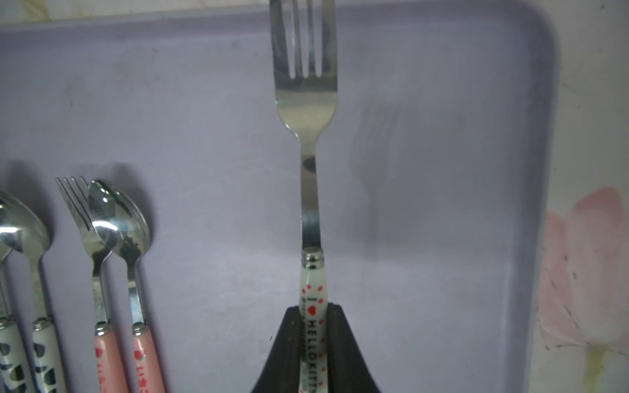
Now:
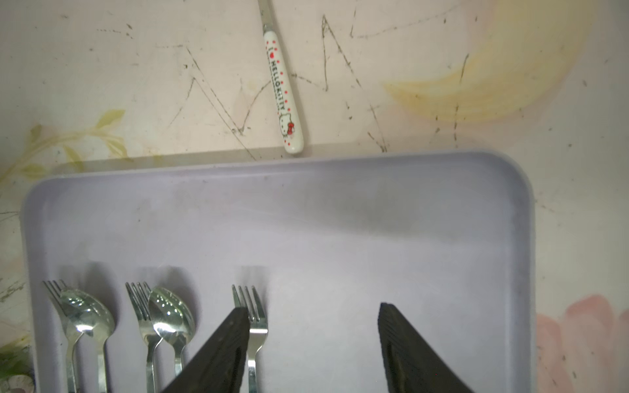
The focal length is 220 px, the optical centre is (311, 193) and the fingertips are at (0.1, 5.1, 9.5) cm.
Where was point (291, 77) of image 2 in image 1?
out of view
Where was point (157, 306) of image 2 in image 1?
[99, 204]
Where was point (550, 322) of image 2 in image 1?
[556, 219]
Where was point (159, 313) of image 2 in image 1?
[101, 212]
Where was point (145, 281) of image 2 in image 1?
[81, 175]
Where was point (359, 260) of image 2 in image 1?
[346, 150]
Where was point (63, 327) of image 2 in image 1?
out of view
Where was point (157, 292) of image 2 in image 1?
[96, 184]
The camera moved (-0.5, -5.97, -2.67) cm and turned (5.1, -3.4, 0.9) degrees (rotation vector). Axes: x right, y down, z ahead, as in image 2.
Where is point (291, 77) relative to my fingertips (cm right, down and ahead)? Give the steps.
Same point in image 1: out of view, so can't triangulate
Estimated depth: about 16.9 cm
Right of the camera: about -1.6 cm
Down from the camera: about -8.3 cm
From the fingertips = (right, down, depth) - fingertips = (-1.6, -8.3, 16.9) - (0.1, 5.1, 9.5) = (-1.7, -13.4, 7.4) cm
Is that point where the fingertips would close? no
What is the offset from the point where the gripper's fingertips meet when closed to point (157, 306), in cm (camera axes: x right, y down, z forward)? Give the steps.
Same point in image 1: (99, 204)
Lens distortion: small, but non-square pixels can throw off triangulation
Estimated depth: about 16.9 cm
Right of the camera: about -11.8 cm
Down from the camera: about 8.2 cm
From the fingertips = (right, down, depth) - fingertips = (-11.8, 8.2, 16.9) - (0.1, 5.1, 9.5) = (-11.9, 3.1, 7.4) cm
Is that point where the fingertips would close? no
